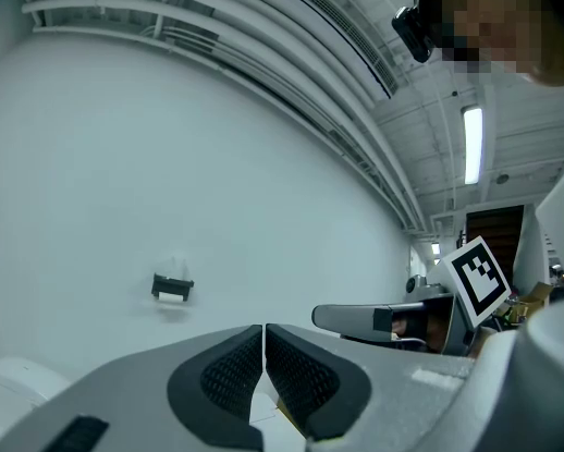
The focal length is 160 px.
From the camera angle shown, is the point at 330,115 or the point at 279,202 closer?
the point at 279,202

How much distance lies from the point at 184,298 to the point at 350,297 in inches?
61.85

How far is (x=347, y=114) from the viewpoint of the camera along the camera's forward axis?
4.506 ft

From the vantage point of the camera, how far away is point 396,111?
1.44 metres

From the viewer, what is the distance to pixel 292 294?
1.11 metres

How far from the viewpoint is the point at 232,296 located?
0.84m

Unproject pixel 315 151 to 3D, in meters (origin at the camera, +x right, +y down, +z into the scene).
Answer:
(0.346, -0.760, 1.620)

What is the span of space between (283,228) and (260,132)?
2.538 ft

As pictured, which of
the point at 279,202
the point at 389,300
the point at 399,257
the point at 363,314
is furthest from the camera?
the point at 399,257

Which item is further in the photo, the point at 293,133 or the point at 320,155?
the point at 320,155

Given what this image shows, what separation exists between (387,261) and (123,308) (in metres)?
3.19

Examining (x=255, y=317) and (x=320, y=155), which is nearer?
(x=255, y=317)

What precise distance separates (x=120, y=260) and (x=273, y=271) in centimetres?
86.2

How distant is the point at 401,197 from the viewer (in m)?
2.31

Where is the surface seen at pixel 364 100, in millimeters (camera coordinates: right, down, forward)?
(742, -1115, 1216)

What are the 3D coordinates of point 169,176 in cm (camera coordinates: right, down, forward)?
(-58.2, -26.8, 73.4)

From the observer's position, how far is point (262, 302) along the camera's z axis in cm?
95.5

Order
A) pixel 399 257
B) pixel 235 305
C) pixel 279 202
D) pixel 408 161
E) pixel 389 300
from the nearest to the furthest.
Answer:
1. pixel 235 305
2. pixel 279 202
3. pixel 408 161
4. pixel 389 300
5. pixel 399 257

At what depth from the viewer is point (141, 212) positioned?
622mm

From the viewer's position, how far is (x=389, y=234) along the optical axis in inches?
107.79

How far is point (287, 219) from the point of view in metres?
1.21

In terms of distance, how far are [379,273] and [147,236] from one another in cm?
269.2

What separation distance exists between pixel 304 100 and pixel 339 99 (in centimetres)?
31.2
